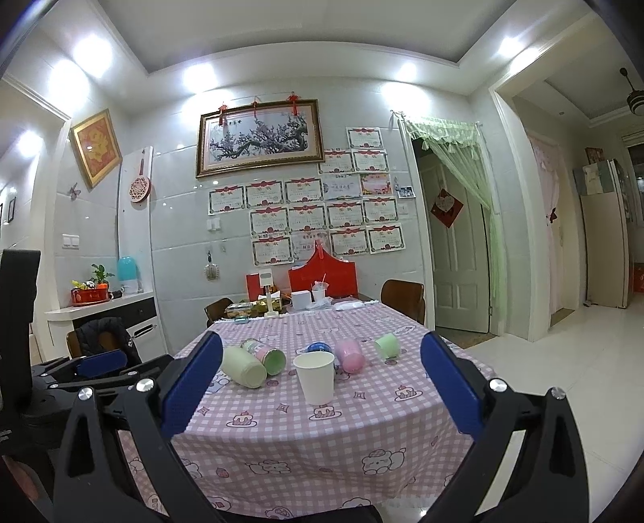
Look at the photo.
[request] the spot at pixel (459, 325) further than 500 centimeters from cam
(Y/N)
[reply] N.
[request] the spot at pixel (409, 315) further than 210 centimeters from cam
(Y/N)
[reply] N.
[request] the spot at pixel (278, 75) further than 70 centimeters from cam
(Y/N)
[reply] Y.
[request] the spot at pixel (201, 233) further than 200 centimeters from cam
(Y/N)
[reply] N.
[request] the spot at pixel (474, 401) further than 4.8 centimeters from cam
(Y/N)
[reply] Y.
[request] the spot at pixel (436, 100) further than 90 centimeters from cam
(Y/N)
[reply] Y.
